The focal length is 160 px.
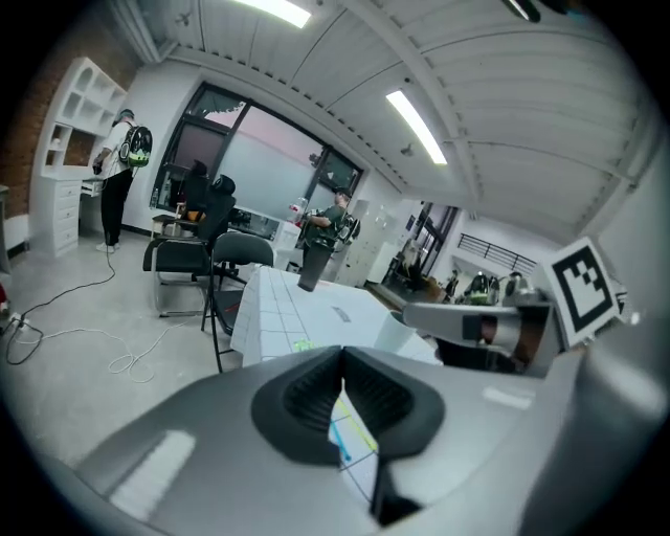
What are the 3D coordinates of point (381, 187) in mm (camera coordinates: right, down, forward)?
(958, -1794, 3271)

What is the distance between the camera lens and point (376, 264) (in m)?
3.485

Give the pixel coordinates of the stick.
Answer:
[344,451]

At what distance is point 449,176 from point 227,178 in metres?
3.364

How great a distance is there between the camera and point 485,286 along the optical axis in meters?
1.643

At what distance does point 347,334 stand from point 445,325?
345mm

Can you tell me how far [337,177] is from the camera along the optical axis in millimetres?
3015

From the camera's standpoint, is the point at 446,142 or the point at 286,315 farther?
the point at 446,142

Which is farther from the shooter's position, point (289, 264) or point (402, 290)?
point (402, 290)

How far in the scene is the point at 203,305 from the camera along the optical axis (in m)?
1.134

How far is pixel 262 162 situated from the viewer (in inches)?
87.41

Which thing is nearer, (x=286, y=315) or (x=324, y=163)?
(x=286, y=315)

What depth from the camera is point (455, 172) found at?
2.071 meters

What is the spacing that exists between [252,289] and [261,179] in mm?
2548

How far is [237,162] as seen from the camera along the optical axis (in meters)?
2.014

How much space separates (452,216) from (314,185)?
4600 mm

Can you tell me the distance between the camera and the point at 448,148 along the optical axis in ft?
5.470

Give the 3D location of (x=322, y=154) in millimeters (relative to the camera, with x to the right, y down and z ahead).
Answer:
(-311, -2190, 2663)
